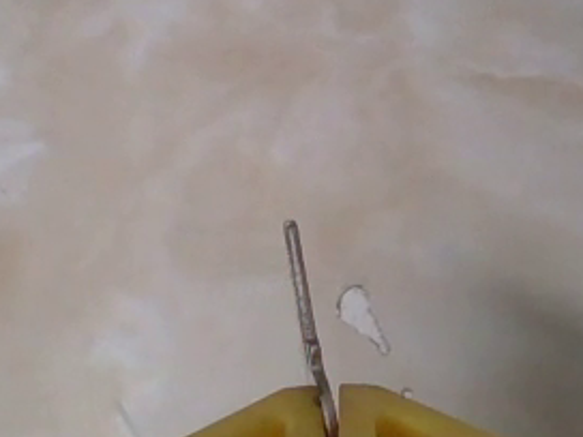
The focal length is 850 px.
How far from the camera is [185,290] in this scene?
0.486ft

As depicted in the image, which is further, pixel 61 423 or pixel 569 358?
pixel 61 423

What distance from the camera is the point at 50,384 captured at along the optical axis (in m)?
0.152

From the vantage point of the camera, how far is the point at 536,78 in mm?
138

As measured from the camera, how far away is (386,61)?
0.149 m

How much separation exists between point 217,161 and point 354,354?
44 millimetres

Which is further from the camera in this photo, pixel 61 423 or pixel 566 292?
pixel 61 423

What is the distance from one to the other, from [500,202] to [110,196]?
7.2 cm

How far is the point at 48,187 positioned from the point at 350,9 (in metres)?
0.068

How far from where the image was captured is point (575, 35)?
0.138 metres

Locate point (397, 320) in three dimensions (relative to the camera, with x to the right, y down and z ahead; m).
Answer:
(0.017, 0.016, 0.134)

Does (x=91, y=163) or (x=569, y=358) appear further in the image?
(x=91, y=163)

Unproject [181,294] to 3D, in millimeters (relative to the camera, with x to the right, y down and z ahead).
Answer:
(-19, 13, 148)

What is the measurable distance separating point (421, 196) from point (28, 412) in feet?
0.253

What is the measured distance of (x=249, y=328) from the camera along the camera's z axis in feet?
0.466

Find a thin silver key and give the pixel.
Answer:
(307, 311)

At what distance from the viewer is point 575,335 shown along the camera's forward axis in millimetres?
124

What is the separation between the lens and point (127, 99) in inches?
6.51
